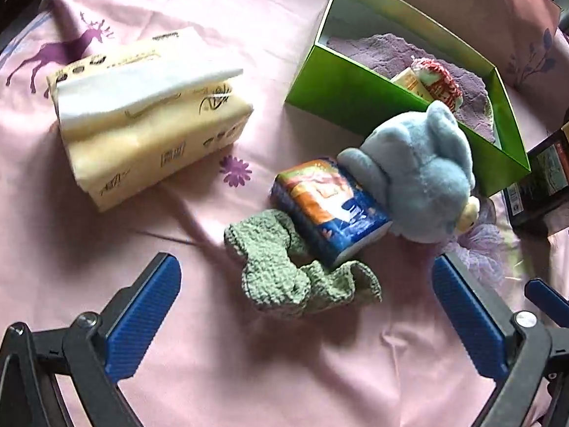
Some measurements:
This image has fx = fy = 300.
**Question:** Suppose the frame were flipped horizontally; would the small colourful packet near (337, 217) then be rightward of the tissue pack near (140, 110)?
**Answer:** no

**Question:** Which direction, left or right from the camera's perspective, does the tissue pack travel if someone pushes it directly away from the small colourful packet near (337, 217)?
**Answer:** left

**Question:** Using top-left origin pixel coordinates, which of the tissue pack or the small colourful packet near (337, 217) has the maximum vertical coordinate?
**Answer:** the small colourful packet

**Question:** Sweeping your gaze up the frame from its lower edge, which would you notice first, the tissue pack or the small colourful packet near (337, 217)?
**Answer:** the small colourful packet

